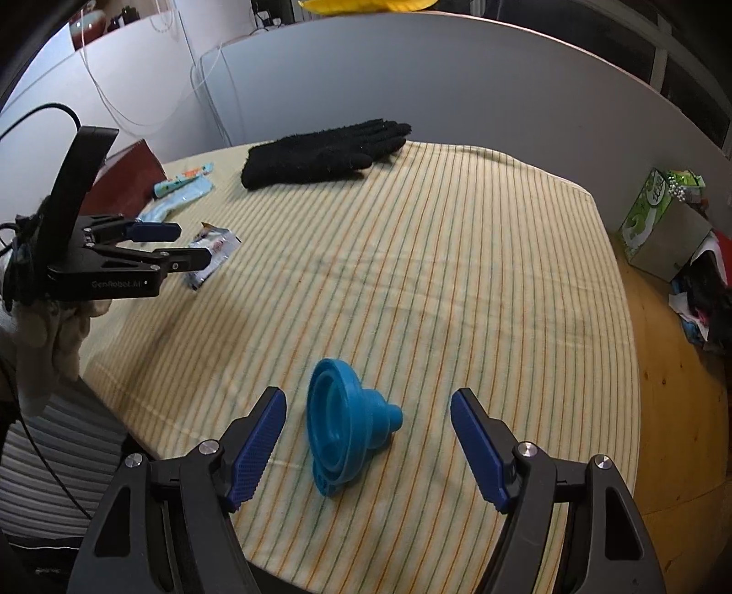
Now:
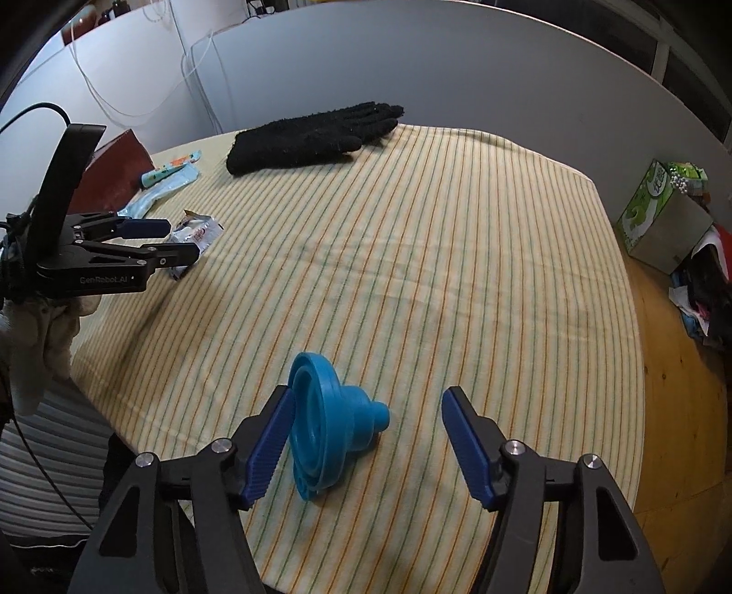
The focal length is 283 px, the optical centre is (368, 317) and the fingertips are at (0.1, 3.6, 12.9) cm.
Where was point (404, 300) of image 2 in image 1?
[414, 311]
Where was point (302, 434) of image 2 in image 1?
[321, 434]
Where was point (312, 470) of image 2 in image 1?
[333, 467]
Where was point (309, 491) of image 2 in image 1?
[330, 486]
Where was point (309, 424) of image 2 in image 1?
[328, 424]
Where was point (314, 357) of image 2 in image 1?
[337, 363]
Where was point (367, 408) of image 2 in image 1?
[383, 409]
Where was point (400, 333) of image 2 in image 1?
[411, 341]
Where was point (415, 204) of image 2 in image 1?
[423, 220]
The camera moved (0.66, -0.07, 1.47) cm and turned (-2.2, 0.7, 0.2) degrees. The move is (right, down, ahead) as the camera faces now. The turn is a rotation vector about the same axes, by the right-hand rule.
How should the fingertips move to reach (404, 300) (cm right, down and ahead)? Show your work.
In image 1: (414, 311)
Lens distortion: small
With the camera's turn undone = (414, 311) rotated by (2.2, -0.7, -0.2) degrees = (410, 300)
Parallax in x = 410 - 404 = 6 px, too small to triangulate
Depth: about 17.3 cm
Right of the camera = (x - centre x) * depth / focal length = (404 - 368) * 17.3 / 283 = 2.2 cm
Down from the camera = (y - centre y) * depth / focal length = (300 - 317) * 17.3 / 283 = -1.0 cm
Offset = (right, down, depth) - fingertips = (2.2, -1.0, 17.3) - (0.1, 3.6, 12.9) = (2.1, -4.6, 4.4) cm
If I closed now, would that point be between the fingertips? no
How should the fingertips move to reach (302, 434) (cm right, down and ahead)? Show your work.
In image 1: (321, 434)
Lens distortion: too large to triangulate
Depth: about 12.9 cm
Right of the camera: about -3.3 cm
Down from the camera: about 5.8 cm
Offset = (right, down, depth) - fingertips = (-3.3, 5.8, 12.9) - (0.1, 3.6, 12.9) = (-3.4, 2.2, 0.0) cm
If I closed now, would that point be between the fingertips? no
